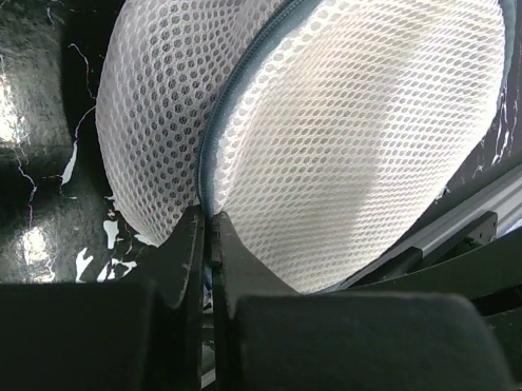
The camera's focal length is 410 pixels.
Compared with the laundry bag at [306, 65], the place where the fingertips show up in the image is lower.
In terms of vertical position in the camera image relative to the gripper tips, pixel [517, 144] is further up.
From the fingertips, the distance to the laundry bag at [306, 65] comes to 6.3 centimeters.
